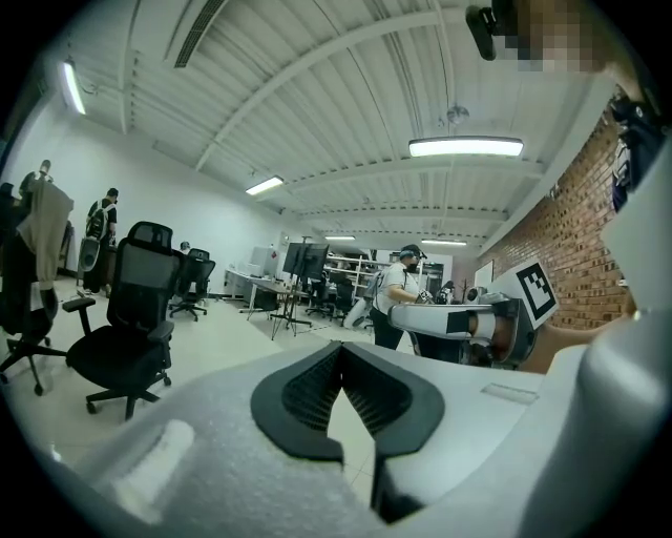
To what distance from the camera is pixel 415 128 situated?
56.10 inches

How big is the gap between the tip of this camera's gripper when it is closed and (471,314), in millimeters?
117

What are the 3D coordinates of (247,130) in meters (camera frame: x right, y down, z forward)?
(-1.353, -1.987, 1.766)

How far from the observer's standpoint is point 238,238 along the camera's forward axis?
358.7cm

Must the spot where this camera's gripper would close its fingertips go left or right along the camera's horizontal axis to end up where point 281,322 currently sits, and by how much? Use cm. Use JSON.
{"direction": "left", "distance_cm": 109.8}

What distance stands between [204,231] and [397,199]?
4233 millimetres

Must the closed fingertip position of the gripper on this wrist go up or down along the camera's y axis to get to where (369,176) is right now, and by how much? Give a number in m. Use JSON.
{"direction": "up", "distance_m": 1.432}

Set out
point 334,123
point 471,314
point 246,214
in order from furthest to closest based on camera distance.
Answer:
point 246,214
point 334,123
point 471,314

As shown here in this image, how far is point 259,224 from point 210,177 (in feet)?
5.671

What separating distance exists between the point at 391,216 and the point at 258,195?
342.3 cm

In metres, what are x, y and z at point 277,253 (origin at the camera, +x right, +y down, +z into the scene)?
(-1.613, -0.260, 4.111)

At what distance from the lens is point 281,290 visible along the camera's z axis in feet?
7.439

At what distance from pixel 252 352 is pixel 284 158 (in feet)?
9.867

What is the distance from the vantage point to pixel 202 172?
255.6cm

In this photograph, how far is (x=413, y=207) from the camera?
325.7cm

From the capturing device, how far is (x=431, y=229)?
3958mm

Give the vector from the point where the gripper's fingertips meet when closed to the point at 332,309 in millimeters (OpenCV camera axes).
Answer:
(-153, 1193, 4073)

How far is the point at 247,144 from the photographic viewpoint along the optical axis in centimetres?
206.9

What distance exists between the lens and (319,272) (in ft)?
9.442

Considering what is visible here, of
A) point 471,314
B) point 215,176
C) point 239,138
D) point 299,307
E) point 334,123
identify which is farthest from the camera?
point 299,307

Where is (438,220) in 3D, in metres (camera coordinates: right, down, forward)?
(2.435, -1.048, 3.400)

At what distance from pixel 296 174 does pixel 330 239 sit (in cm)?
255.6

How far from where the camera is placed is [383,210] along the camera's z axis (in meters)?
3.628

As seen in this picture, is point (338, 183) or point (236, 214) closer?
point (338, 183)

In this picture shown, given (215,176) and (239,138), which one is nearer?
(239,138)

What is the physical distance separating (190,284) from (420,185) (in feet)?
13.091

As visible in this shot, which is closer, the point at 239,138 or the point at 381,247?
the point at 239,138
